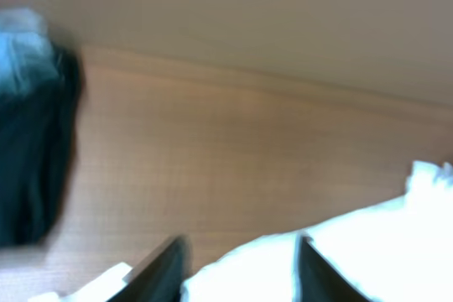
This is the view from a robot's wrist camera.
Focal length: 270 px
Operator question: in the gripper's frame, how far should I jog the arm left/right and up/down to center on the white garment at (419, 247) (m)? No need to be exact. Shift 0.23 m to the right and 0.19 m down.
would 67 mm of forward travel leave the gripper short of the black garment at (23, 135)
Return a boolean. true
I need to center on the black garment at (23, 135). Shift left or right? Looks like left.
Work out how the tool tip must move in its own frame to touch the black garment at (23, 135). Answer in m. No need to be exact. In the tool frame, the offset from the fingertips to the black garment at (23, 135) is 0.21 m to the left, 0.03 m down and 0.17 m forward.
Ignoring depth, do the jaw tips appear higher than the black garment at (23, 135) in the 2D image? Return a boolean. False.
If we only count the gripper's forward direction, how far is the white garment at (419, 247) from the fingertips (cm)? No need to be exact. Around 19 cm to go.
